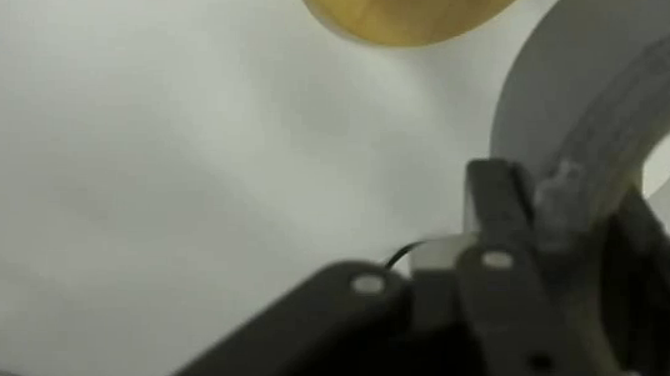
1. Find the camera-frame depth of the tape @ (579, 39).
around 14.9 centimetres
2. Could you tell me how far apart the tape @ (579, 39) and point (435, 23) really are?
around 29.8 centimetres
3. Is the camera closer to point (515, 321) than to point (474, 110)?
yes
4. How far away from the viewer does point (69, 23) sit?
around 35.3 centimetres
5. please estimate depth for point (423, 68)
around 46.6 centimetres
